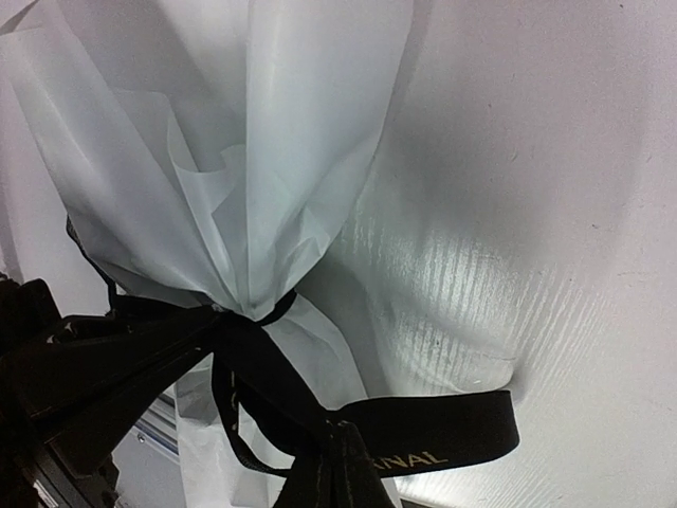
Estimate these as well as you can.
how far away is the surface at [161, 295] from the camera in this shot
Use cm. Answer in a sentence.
It's 13.9 centimetres away.
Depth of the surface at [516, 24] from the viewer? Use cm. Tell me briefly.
Somewhere near 10.6 centimetres.
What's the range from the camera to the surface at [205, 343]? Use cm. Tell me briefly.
12.1 centimetres, roughly.
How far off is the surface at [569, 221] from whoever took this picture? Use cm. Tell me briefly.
12.5 centimetres or so.
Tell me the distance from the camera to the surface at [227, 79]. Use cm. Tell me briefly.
Depth: 14.8 centimetres.
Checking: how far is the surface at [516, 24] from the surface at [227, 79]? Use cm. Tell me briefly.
About 12.4 centimetres.
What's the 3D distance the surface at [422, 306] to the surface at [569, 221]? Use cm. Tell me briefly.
Just about 7.6 centimetres.
